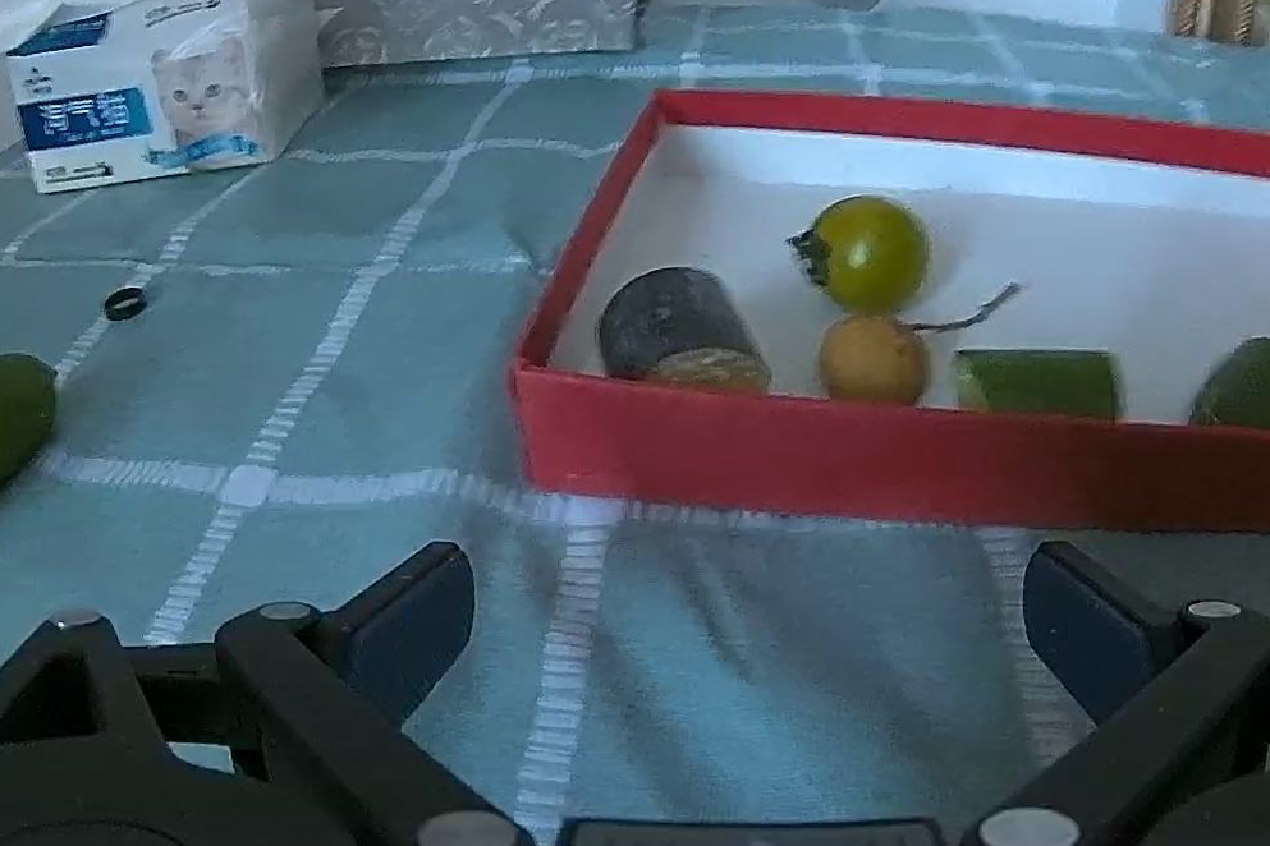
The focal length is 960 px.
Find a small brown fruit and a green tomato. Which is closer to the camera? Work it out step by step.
Small brown fruit: pixel (872, 361), depth ~ 21.9 cm
Green tomato: pixel (866, 256), depth ~ 26.0 cm
Comparison: 21.9 < 26.0
Closer: small brown fruit
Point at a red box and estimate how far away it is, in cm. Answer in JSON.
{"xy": [1081, 463], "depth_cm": 19.2}
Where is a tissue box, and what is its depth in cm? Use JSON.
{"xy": [160, 86], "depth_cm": 34.4}
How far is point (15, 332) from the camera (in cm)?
25.7
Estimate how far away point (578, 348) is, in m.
0.24
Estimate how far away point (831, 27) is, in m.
0.57
